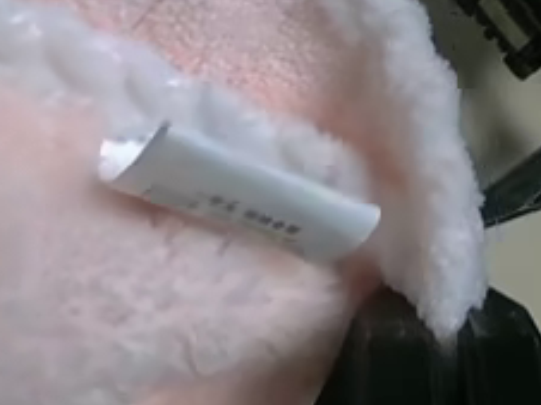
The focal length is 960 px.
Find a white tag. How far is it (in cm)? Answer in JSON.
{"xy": [175, 168], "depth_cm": 11.0}
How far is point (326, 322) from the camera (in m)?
0.121
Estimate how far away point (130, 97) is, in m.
0.114
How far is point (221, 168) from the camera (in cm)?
11.1
